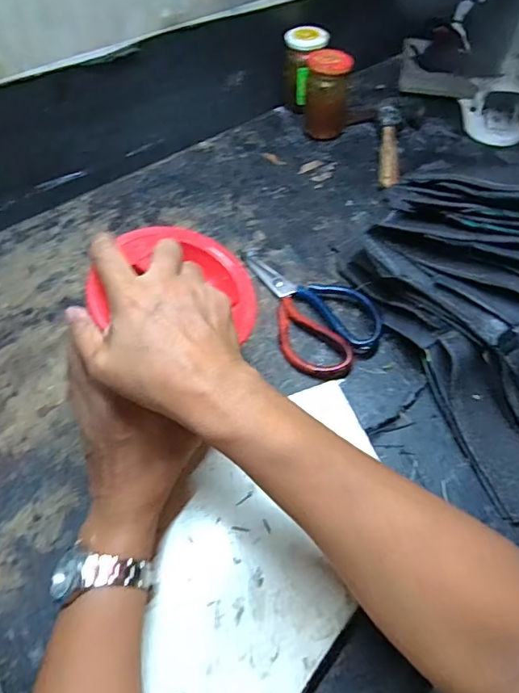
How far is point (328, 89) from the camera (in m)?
0.645
